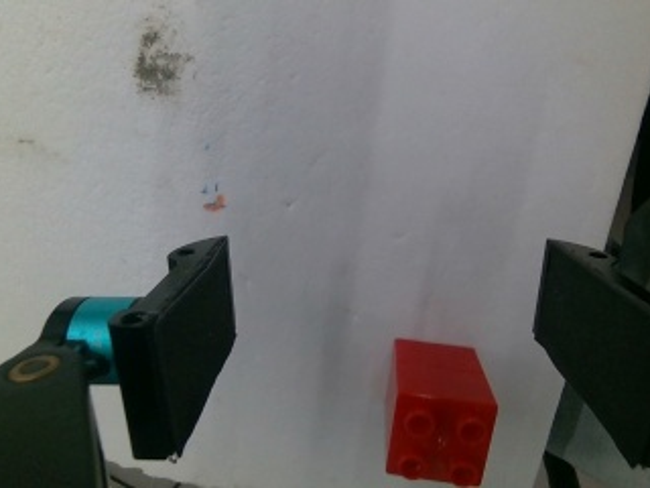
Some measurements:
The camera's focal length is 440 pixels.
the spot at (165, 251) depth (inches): 6.8
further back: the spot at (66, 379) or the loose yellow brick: no loose yellow brick visible
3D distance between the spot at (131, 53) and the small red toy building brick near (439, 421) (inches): 6.4
